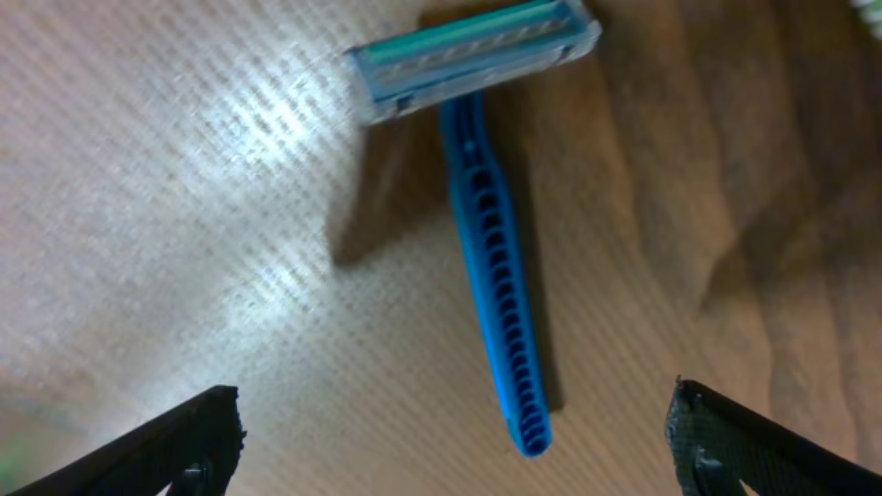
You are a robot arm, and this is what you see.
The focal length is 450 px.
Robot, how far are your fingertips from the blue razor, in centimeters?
6.7 cm in a straight line.
